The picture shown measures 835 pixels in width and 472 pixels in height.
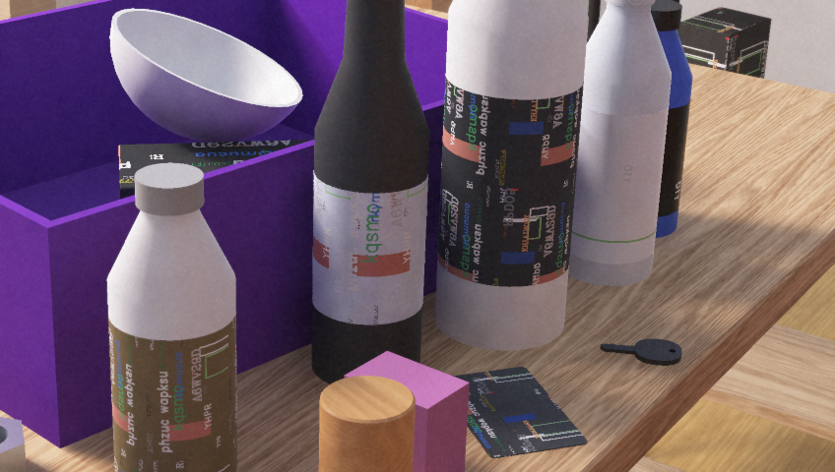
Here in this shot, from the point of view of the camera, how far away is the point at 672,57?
3.500 feet

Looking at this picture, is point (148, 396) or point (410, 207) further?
point (410, 207)

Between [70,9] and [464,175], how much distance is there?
1.139 ft

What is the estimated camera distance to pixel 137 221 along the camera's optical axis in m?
0.74

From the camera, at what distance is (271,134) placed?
1253 mm

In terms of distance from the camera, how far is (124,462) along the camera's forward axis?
2.536 feet

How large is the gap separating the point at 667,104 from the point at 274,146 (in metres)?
0.24

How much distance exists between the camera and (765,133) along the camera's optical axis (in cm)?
130.3

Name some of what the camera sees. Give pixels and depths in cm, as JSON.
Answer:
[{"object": "bottle", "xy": [172, 333], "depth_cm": 73.7}, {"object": "key", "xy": [650, 351], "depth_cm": 95.2}]

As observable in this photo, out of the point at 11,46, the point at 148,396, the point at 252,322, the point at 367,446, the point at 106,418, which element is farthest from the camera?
the point at 11,46

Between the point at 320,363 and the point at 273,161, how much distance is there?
4.47 inches

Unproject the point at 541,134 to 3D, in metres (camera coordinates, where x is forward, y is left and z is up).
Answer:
(0.904, -0.066, 0.055)

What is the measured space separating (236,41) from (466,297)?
0.839ft

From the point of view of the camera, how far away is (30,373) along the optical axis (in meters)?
0.84

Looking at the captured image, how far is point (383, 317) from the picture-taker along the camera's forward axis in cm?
88.8

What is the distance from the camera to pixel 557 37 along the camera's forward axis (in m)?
0.89

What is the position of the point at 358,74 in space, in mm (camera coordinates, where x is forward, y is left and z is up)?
(848, 29, 81)

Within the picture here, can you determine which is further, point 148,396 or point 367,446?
point 148,396
